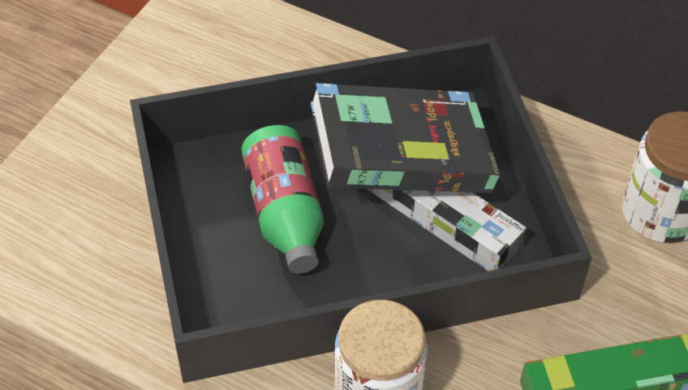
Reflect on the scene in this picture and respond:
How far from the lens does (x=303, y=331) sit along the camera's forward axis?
1.136 meters

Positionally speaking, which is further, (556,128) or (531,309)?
(556,128)

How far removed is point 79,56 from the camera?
2309 mm

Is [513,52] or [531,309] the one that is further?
[513,52]

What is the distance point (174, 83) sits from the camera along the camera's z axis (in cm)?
138.8

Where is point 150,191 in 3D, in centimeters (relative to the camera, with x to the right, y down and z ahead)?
(-19.1, -0.4, 120.1)

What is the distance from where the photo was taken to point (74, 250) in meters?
1.248

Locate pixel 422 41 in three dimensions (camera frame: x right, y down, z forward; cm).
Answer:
(11.4, -22.3, 177.8)

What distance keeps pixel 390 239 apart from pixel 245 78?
27.7 centimetres

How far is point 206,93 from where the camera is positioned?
128.0 cm

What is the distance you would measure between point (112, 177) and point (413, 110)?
33.3 centimetres

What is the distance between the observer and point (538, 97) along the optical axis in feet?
5.714

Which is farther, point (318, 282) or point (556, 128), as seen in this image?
point (556, 128)

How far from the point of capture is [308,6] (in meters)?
1.846

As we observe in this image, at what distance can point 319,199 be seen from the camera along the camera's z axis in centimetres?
128.7

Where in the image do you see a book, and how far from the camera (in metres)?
(402,139), 1.207 metres

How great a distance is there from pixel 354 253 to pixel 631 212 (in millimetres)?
288

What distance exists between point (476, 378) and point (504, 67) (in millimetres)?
345
